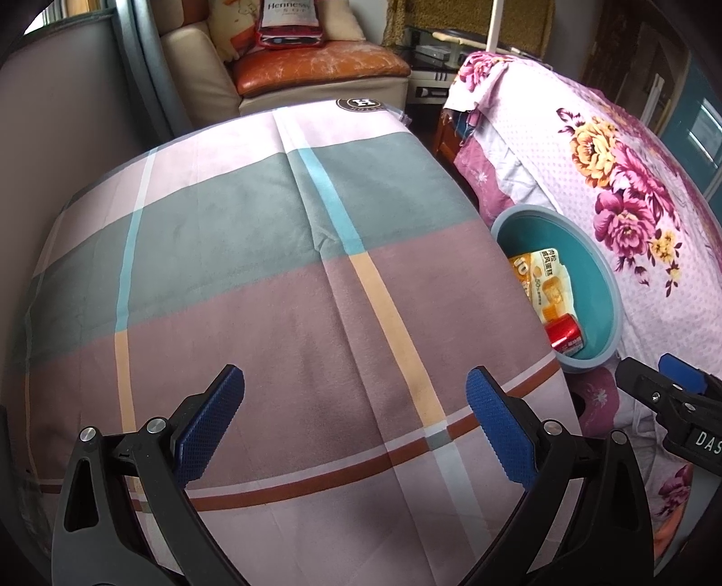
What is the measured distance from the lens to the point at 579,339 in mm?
277

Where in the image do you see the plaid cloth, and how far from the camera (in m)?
[293,280], 0.196 m

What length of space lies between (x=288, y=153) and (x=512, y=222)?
30.0 cm

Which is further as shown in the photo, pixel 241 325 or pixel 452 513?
pixel 241 325

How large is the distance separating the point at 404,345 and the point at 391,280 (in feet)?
0.16

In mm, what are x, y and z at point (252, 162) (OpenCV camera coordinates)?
(-111, -144, 266)

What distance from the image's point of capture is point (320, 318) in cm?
18.2

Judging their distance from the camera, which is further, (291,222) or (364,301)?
(291,222)

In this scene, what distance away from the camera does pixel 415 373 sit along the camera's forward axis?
6.50 inches

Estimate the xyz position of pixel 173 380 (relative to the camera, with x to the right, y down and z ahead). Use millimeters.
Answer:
(-125, 61, 157)

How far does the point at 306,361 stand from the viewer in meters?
0.17

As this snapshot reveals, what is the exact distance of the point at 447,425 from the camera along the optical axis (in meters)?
0.15

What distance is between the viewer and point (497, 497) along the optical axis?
0.12 metres

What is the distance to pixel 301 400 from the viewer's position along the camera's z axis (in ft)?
0.51

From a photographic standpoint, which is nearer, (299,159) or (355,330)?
(355,330)

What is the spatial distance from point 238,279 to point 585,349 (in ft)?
1.42

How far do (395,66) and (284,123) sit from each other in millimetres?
789

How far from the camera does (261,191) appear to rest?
0.24 meters
